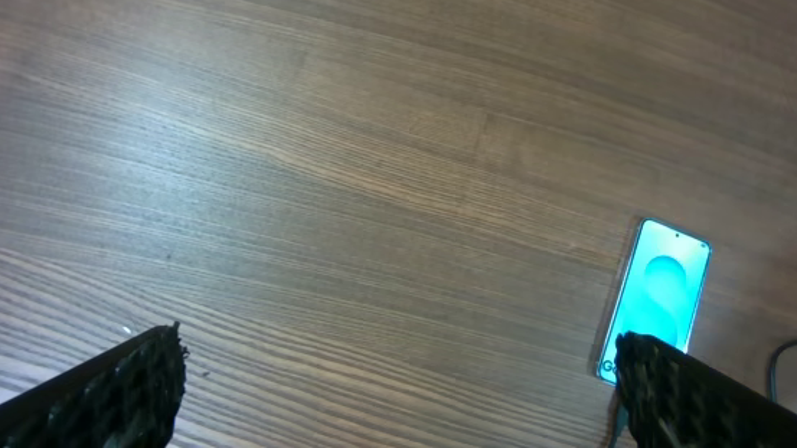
the phone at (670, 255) lateral side relative to the gripper: Right.
the phone depth (from camera): 41.1cm.
